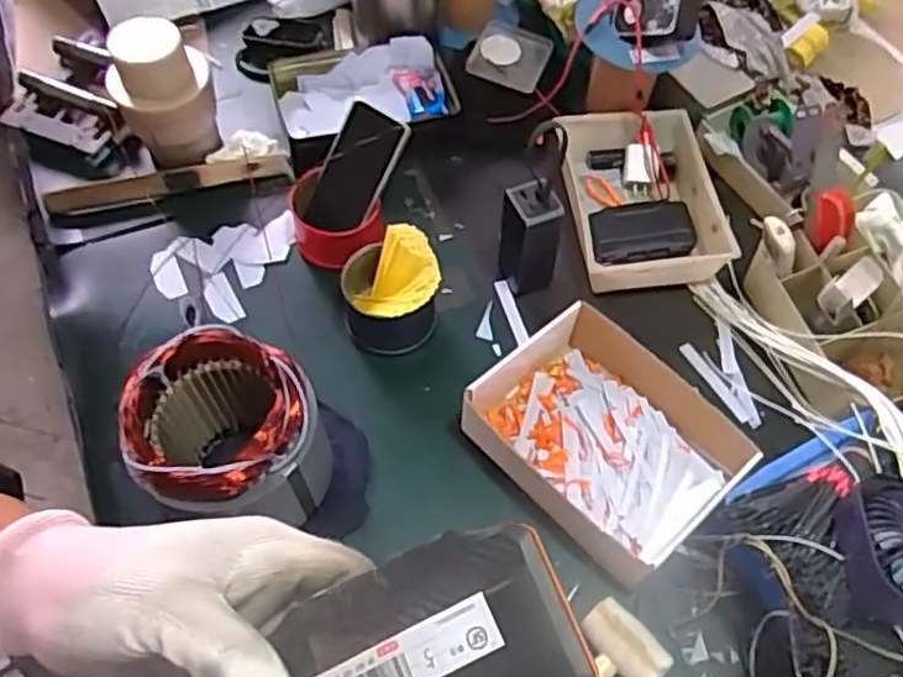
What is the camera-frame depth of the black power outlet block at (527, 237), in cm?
84.6
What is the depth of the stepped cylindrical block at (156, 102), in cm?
89.3
